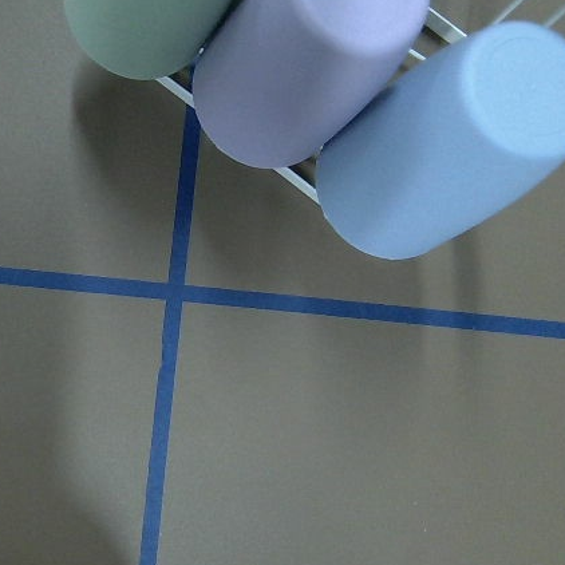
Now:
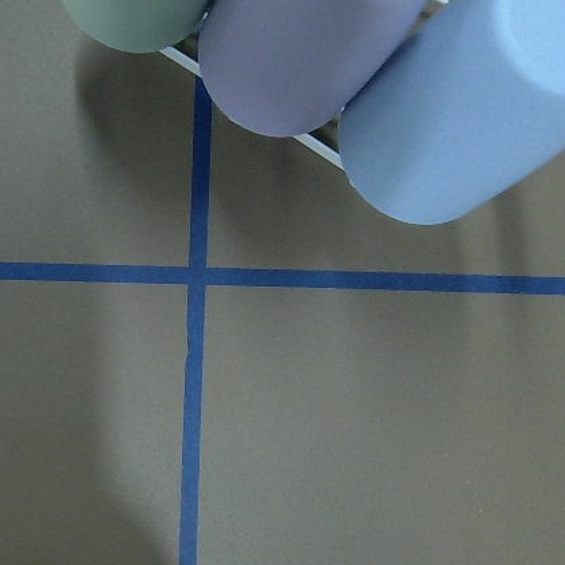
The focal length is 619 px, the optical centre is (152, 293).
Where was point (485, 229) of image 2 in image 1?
[443, 268]
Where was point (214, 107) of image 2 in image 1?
[203, 136]
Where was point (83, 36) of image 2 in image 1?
[84, 58]
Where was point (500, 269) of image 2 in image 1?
[455, 306]
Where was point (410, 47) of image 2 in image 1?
[387, 97]
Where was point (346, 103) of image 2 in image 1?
[324, 143]
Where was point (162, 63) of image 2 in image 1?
[157, 91]
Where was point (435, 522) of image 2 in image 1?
[383, 540]
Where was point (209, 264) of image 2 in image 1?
[187, 282]
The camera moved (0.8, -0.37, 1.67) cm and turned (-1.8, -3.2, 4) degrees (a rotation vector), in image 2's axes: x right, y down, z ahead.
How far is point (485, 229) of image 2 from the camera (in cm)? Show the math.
Same point in image 1: (443, 268)
Lens distortion: small
With the camera's turn undone = (443, 268) rotated by (1.8, 3.2, -4) degrees = (484, 225)
Parallax in y = 225 - 229 = -4 px, too small to triangulate
Estimated depth ≈ 34.7 cm
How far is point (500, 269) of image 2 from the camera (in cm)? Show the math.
Same point in image 1: (455, 306)
Lens distortion: small
With the camera's turn undone = (455, 306) rotated by (1.8, 3.2, -4) degrees = (499, 264)
Parallax in y = 264 - 269 = -5 px, too small to triangulate
Estimated depth ≈ 34.7 cm
